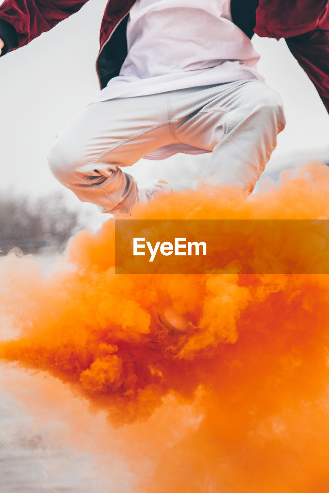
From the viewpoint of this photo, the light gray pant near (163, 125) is 147.5 centimeters away.
